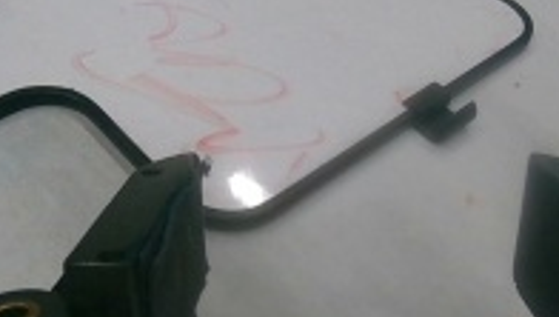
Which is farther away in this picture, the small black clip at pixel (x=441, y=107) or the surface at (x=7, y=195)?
small black clip at pixel (x=441, y=107)

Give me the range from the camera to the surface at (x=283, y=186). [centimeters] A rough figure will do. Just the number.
18

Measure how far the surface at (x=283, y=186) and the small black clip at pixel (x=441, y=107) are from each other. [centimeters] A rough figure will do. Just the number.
6

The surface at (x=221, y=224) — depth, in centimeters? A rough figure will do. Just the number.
17

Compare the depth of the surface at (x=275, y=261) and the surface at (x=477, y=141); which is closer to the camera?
surface at (x=275, y=261)

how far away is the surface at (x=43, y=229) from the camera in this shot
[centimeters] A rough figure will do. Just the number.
17

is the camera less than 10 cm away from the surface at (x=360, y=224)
no

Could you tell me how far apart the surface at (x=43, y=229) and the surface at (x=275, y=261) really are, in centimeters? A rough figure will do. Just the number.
6

